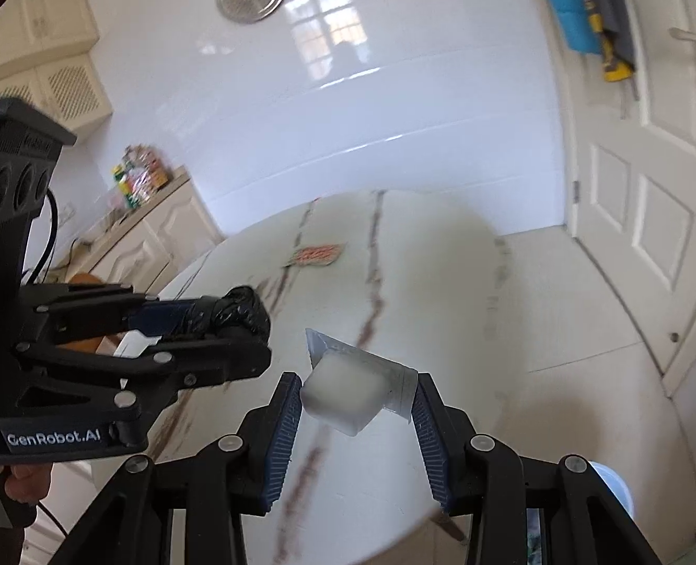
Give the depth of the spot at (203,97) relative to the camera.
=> I'd estimate 115.1 cm.
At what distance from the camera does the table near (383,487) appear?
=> It's roughly 15.2 cm from the lens.
